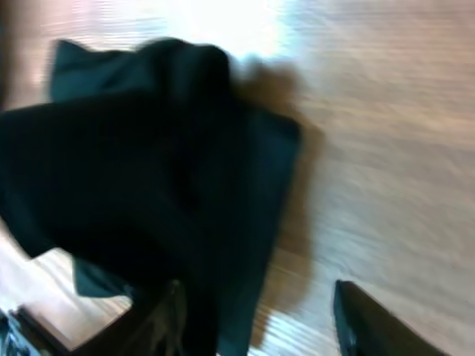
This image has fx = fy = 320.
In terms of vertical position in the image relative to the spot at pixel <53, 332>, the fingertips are further up.
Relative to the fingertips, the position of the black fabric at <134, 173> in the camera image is higher.
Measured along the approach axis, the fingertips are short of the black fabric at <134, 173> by 68 mm.
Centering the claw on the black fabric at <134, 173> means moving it 60 mm left and 9 mm up.
